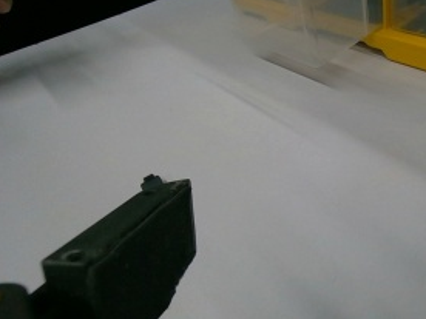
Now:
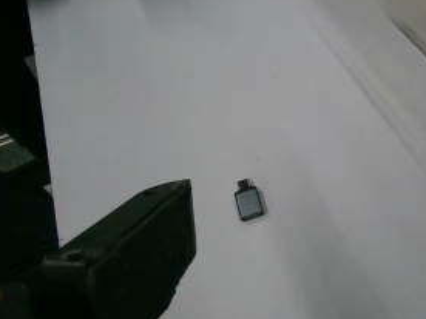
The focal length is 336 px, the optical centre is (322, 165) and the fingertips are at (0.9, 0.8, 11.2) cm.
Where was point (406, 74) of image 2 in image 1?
[273, 82]
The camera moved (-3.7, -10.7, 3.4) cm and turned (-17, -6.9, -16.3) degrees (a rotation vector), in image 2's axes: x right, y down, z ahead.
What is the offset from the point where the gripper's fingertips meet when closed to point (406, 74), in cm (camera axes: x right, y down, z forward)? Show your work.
Same point in image 1: (273, 82)
Lens distortion: small
Without the rotation = (273, 82) rotated by (17, 6.9, 16.3) degrees = (354, -40)
Disparity in y = -40 - 74 = -114 px
Pixels from centre = -40 - 165 = -205 px
Depth = (focal length · move down - pixels from centre · move ahead) / disparity = (336 · (-10.7) - (-205) · 3.4) / (-114) = (-3595.2 - (-697)) / (-114) = -2898.2 / (-114) = 25.4 cm
Right of the camera = (x - centre x) · depth / focal length = (406 - 322) · 25.4 / 336 = 6.3 cm
Down from the camera = (y - centre y) · depth / focal length = (74 - 165) · 25.4 / 336 = -6.9 cm
Offset = (right, down, depth) - fingertips = (6.3, -6.9, 25.4) - (0.9, 0.8, 11.2) = (5.4, -7.7, 14.2) cm
Between the fingers? no
